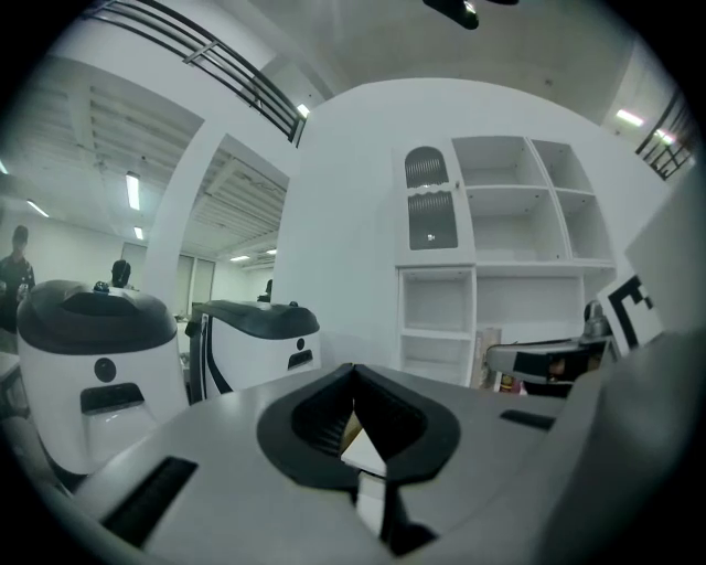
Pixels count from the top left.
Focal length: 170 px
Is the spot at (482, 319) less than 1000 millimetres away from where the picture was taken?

Yes.

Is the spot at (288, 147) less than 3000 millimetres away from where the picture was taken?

Yes.

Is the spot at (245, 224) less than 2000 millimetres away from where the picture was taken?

No.

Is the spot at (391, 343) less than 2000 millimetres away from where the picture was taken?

Yes.

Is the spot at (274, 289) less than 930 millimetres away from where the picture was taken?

No.

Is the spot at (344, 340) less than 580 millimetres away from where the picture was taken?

No.

